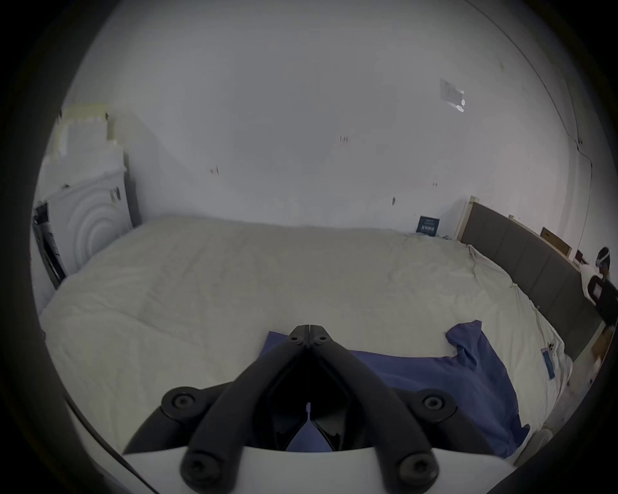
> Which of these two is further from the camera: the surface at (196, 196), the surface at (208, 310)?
Farther: the surface at (196, 196)
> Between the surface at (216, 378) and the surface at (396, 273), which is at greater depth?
The surface at (396, 273) is deeper.
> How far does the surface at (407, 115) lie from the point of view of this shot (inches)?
About 28 inches from the camera.
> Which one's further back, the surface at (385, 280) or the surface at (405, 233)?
The surface at (405, 233) sits farther back.
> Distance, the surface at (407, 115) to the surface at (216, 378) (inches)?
I'd say 49 inches.
